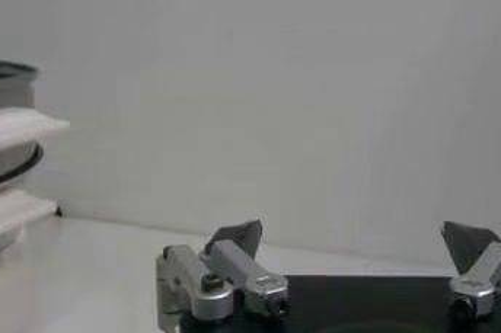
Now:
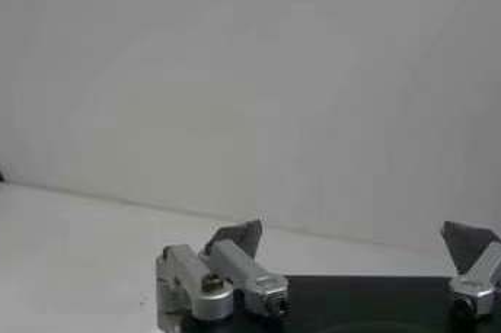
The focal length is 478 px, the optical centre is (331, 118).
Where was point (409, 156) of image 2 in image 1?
[456, 173]
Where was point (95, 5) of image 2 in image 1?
[143, 43]
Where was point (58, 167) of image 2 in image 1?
[114, 200]
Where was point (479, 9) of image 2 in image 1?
out of view
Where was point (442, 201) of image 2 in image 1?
[490, 217]
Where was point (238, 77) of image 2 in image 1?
[282, 105]
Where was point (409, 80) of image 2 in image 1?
[452, 99]
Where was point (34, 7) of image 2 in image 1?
[86, 49]
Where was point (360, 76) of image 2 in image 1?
[402, 97]
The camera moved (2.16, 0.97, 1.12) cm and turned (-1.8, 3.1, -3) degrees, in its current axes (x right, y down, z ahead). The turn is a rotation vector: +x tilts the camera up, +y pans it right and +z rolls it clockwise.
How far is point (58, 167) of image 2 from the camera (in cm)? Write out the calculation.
Same point in image 1: (114, 200)
Lens distortion: small
Corrected for the turn = (114, 200) rotated by (1.8, -3.1, 3) degrees = (79, 174)
Parallax in x = 79 - 58 = 21 px
Pixels from centre = 79 - 331 = -252 px
Depth = (focal length × move right - pixels from centre × move ahead) / parallax = (478 × 2.16 - (-252) × 1.12) / 21 = (1032.48 - (-282.24)) / 21 = 1314.72 / 21 = 62.6 cm
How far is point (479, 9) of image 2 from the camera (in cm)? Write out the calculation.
Same point in image 1: out of view, so can't triangulate
Estimated depth ≈ 53.3 cm
